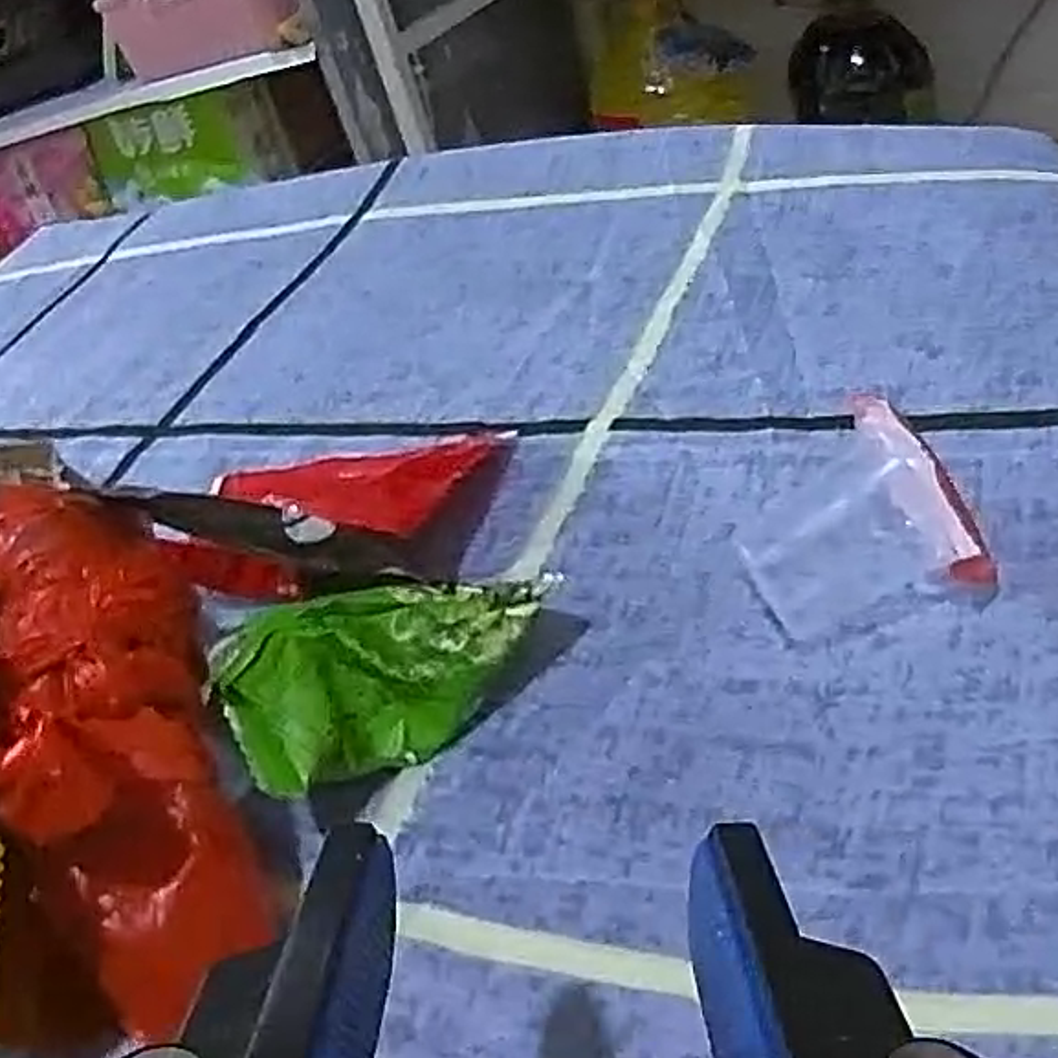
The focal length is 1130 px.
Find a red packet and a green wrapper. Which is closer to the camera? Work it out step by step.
Red packet: pixel (384, 492), depth ≈ 27.6 cm
Green wrapper: pixel (358, 675), depth ≈ 22.8 cm
Comparison: 22.8 < 27.6
Closer to the camera: green wrapper
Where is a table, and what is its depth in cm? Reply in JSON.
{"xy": [908, 266], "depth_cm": 33.2}
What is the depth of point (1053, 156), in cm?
37.0
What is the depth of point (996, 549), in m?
0.233
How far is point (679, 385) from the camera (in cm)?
31.4
